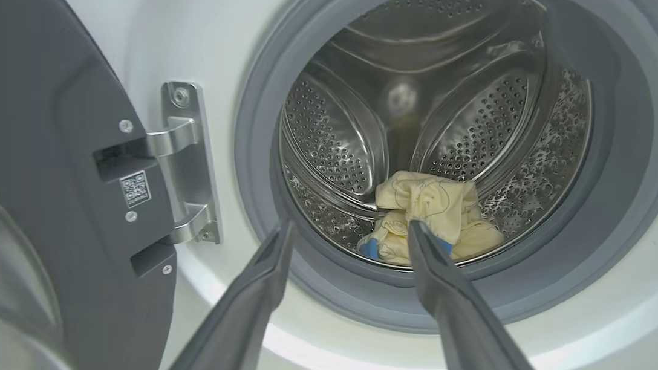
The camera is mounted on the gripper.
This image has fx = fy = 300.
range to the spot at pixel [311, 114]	480 mm.
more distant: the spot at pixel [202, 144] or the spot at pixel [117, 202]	The spot at pixel [202, 144].
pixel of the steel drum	[434, 95]
